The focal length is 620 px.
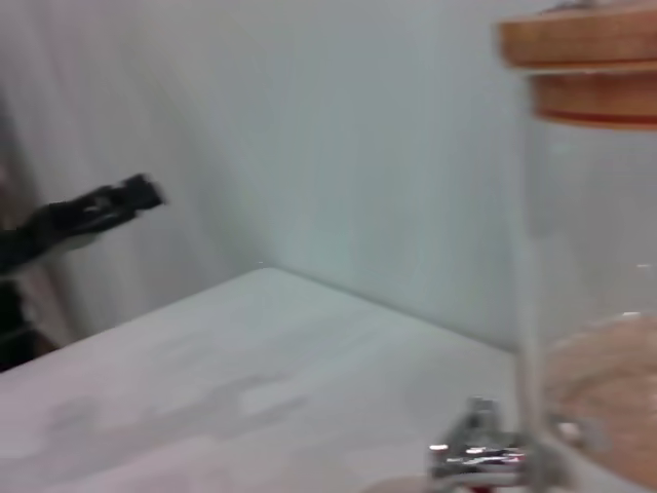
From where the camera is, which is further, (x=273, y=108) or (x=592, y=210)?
(x=273, y=108)

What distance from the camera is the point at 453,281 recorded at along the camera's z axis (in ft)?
2.15

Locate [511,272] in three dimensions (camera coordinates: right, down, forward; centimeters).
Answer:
(16.7, 2.3, 59.2)

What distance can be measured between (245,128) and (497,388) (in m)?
0.48

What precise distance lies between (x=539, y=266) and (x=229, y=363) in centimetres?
34.3

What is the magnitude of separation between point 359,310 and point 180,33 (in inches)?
18.18

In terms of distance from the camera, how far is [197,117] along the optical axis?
0.92m

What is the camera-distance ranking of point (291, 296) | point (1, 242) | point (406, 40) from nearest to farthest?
1. point (1, 242)
2. point (406, 40)
3. point (291, 296)

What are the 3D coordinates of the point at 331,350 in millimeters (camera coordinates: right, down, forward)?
(-5, 111, 671)

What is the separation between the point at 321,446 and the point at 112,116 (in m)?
0.82

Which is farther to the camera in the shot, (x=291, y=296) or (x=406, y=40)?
(x=291, y=296)

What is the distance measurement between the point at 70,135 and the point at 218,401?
0.91 metres

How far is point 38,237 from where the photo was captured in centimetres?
42.2

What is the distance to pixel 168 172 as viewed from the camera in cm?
105.3

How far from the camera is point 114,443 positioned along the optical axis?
0.59 metres

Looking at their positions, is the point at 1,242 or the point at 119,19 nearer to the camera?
the point at 1,242

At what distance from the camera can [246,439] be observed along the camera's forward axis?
55.6cm

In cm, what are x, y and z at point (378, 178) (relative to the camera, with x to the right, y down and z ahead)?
(4.7, -7.6, 67.9)

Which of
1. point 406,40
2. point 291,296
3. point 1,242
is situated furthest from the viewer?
point 291,296

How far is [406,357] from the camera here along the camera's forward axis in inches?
24.91

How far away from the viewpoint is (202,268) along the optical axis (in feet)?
3.60

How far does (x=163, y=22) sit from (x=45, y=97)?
23.38 inches

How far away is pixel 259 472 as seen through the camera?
0.51 meters
